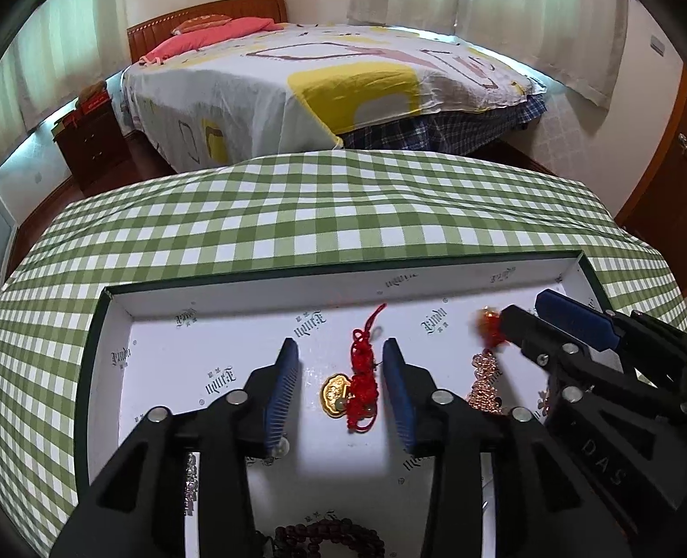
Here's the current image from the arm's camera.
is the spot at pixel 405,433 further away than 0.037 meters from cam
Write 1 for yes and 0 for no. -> 1
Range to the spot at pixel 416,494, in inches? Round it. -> 4 inches
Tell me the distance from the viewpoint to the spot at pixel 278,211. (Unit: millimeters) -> 198 millimeters
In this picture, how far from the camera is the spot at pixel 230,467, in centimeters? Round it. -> 5 centimeters
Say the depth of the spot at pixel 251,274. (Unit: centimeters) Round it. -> 13 centimeters
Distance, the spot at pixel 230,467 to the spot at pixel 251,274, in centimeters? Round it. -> 10 centimeters
